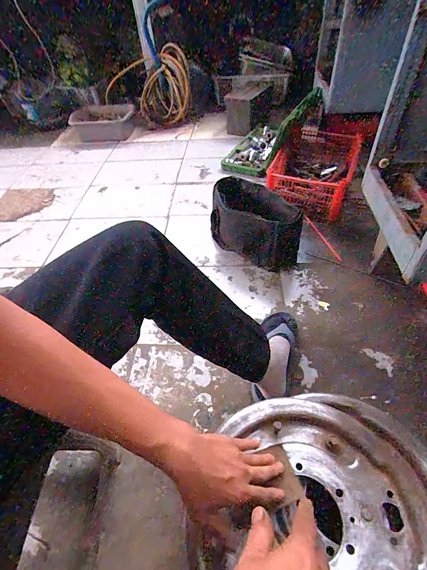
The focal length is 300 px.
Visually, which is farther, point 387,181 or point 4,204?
point 4,204

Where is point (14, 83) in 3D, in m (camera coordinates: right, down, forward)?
(-1.176, -1.193, 1.778)

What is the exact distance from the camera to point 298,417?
0.469 metres

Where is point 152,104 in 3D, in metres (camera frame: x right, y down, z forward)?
(-0.384, -1.140, 1.906)

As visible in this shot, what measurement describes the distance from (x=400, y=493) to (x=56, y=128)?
2.201 meters

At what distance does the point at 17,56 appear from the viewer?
1707 millimetres

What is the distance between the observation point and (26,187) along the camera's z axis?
148.7 centimetres

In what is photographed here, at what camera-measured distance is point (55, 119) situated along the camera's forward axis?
1.840m

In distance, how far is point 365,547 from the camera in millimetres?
364

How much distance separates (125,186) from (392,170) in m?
1.083

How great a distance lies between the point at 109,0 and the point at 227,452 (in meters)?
2.230

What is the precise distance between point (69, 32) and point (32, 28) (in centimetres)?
22.3

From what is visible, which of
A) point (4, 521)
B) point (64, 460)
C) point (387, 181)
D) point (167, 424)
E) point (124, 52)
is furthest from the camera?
point (124, 52)

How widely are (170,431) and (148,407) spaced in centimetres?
3.6

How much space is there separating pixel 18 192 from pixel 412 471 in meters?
1.698

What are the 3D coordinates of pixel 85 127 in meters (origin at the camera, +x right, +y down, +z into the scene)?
(-0.780, -0.959, 1.837)

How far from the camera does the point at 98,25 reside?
1746 mm

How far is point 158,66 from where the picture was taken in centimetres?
163.7

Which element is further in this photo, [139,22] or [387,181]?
[139,22]

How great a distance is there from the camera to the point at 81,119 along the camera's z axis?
180.5 cm

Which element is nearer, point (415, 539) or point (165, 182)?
point (415, 539)

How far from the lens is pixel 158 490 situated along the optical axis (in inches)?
23.62

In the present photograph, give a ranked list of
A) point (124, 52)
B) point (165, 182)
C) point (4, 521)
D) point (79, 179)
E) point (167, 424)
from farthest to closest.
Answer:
point (124, 52), point (79, 179), point (165, 182), point (4, 521), point (167, 424)
